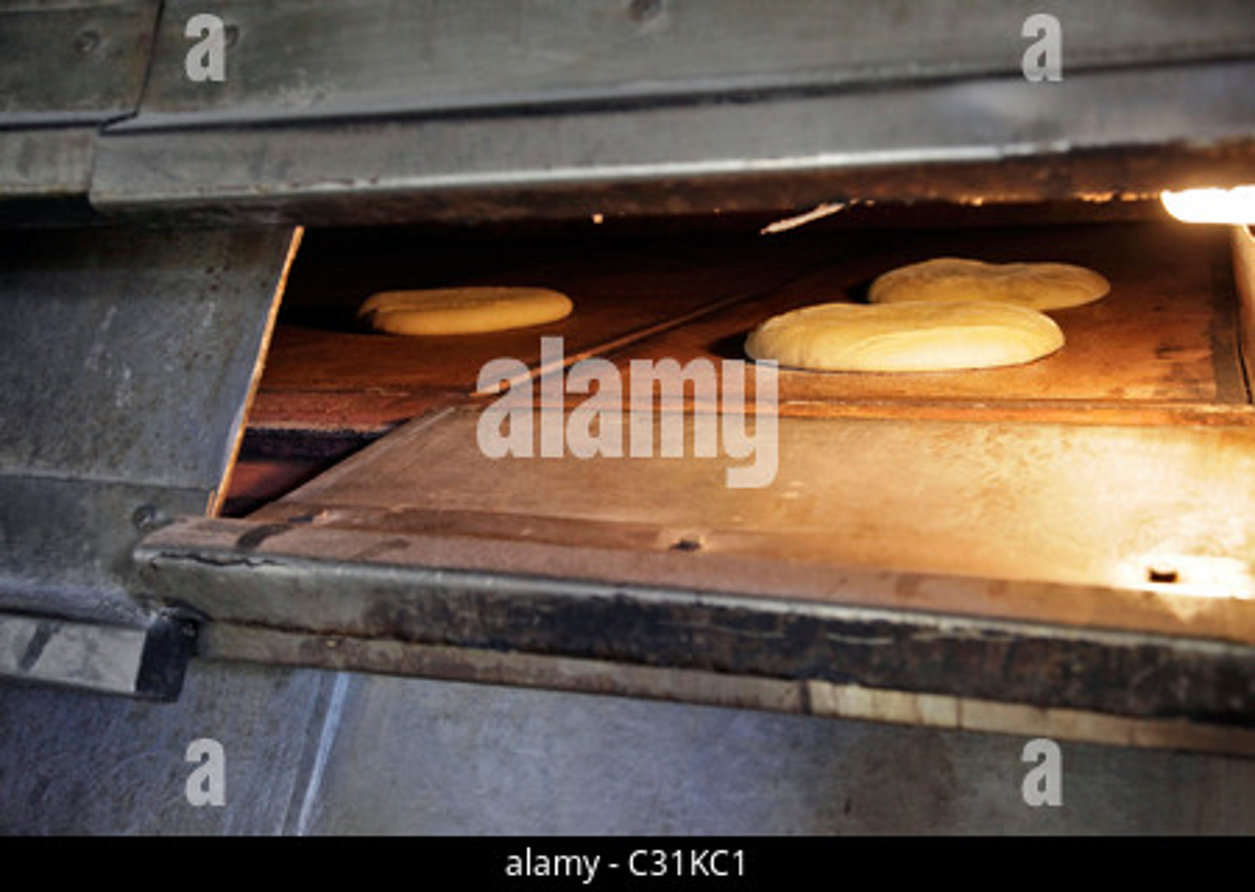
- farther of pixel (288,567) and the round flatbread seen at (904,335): The round flatbread seen at (904,335)
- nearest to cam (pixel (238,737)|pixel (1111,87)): Pixel (1111,87)
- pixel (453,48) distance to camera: 100.6 cm
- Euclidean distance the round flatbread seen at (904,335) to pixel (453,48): 56.3 cm
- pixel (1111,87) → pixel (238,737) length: 65.8 cm
